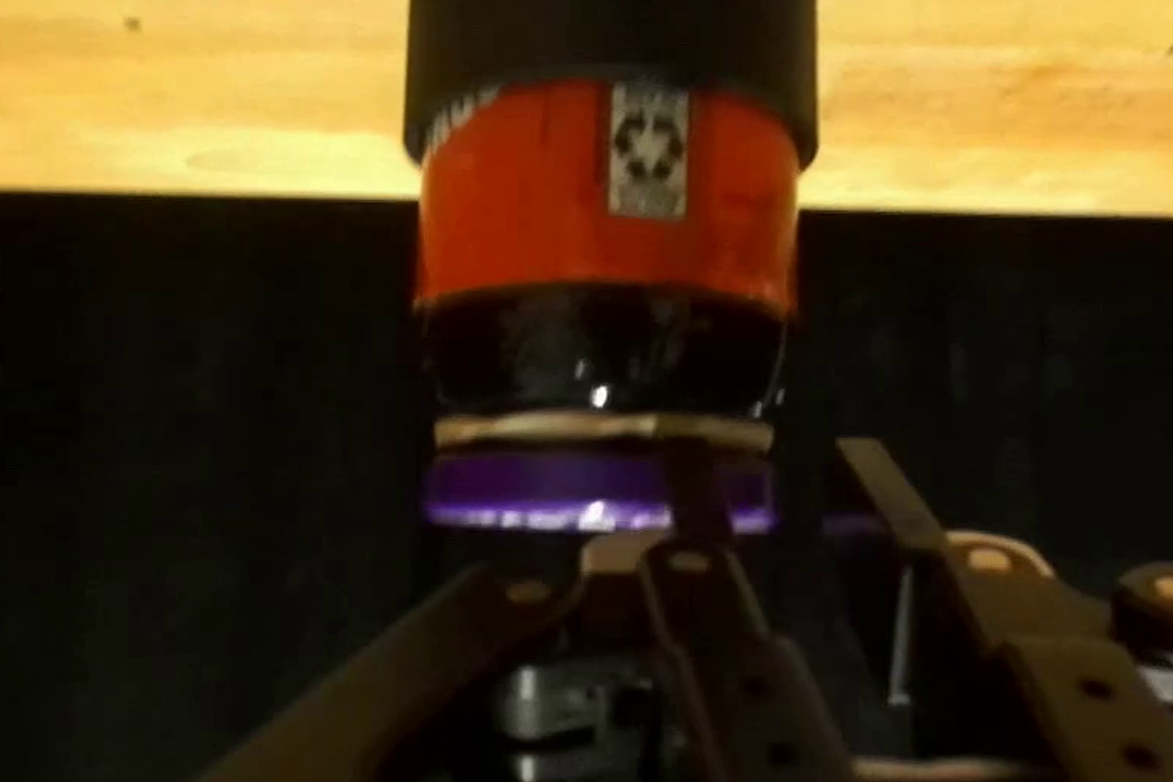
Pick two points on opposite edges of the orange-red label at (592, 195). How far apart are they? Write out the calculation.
Actual size ≈ 6.4 cm
Endpoints: (422, 191), (793, 200)
Size in the image = √((793 - 422)² + (200 - 191)²) = 371 px
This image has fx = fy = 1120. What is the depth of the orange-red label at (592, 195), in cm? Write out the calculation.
Distance from the camera = focal length · actual size / size in the image = 1120 · 6.4 / 371 = 19.3 cm
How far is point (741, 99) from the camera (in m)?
0.189
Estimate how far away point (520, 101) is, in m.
0.184
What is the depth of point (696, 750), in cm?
8.9
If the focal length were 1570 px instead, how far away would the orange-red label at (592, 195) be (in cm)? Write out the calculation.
Distance from the camera = focal length · actual size / size in the image = 1570 · 6.4 / 371 = 27.1 cm
